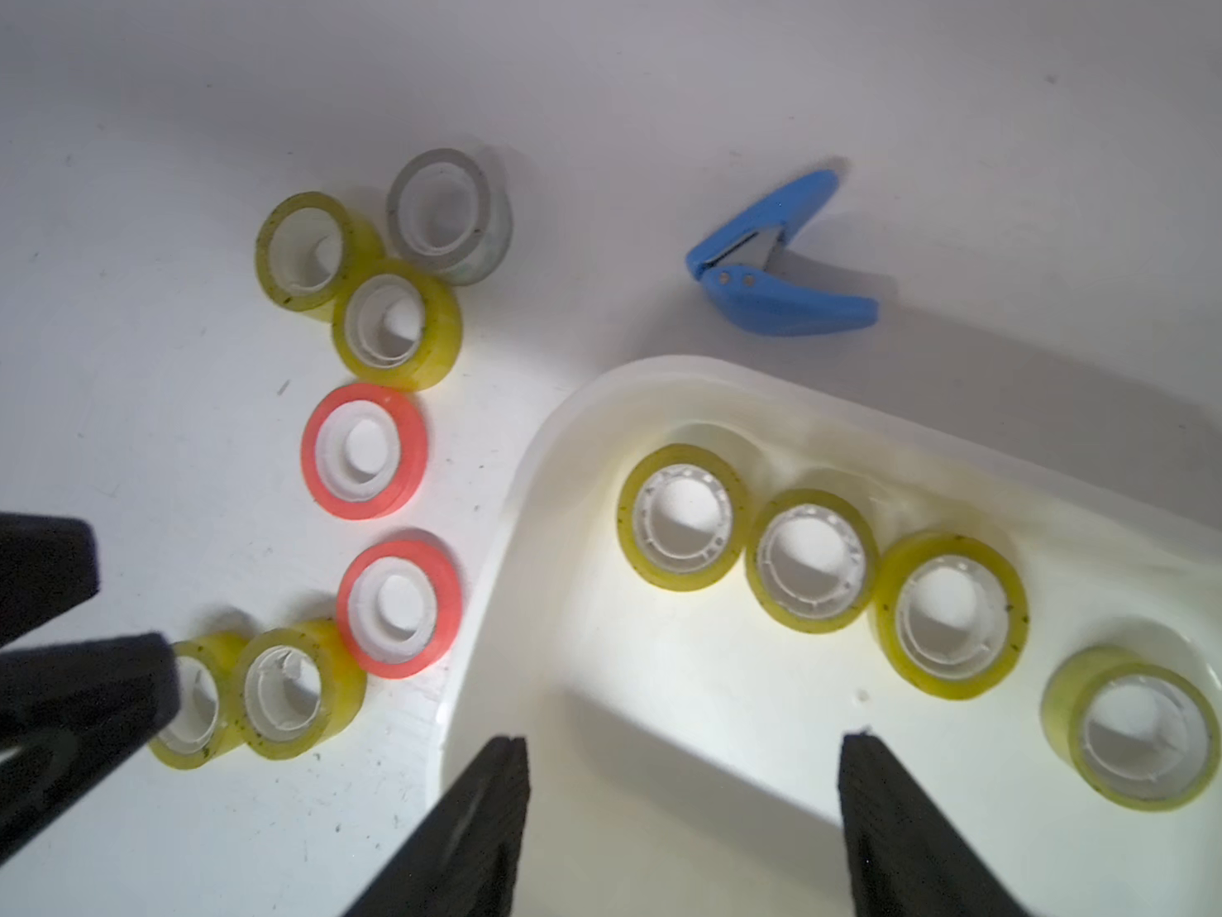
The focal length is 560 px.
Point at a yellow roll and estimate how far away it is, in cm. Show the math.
Pixel: (298, 684)
Opposite edges: (235, 722), (349, 654)
Size in the image = sqrt((349 - 235)^2 + (722 - 654)^2) = 133 px
Real size: about 5.1 cm
Distance = focal length * real size / size in the image = 560 * 5.1 / 133 = 21.5 cm
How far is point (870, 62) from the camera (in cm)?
21.7
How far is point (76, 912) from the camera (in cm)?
24.9
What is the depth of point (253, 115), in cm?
25.9
